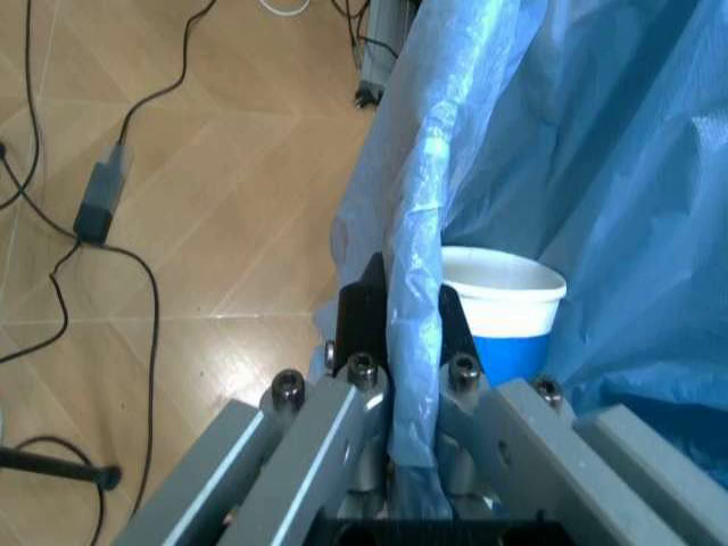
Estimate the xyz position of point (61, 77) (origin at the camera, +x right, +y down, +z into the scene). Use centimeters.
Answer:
(-69.9, -33.9, 85.0)

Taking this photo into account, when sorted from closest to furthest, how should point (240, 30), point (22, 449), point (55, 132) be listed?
point (22, 449), point (55, 132), point (240, 30)

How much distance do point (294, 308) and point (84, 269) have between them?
43.1cm

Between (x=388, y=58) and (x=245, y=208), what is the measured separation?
48.7 centimetres

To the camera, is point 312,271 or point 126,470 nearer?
point 126,470

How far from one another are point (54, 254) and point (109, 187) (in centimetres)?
14.7

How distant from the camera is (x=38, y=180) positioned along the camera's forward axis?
780 millimetres

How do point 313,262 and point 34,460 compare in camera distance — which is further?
point 313,262

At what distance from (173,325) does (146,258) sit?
12.8cm

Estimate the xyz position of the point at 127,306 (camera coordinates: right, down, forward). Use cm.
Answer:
(-48.2, 5.2, 75.1)

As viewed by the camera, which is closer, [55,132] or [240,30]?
[55,132]

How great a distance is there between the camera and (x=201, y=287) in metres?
0.792

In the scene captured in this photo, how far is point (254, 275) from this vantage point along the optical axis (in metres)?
0.821

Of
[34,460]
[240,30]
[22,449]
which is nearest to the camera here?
[34,460]

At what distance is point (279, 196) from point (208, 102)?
0.255 meters

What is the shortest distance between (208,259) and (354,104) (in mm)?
485

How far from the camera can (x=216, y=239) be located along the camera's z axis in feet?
2.706

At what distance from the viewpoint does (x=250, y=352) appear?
0.779 metres

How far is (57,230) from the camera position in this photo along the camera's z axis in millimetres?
761

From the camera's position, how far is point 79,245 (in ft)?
2.495

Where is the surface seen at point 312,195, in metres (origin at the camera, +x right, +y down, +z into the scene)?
(-0.122, -0.142, 0.900)

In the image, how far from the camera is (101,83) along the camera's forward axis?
2.840ft

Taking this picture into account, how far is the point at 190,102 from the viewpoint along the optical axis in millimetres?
897
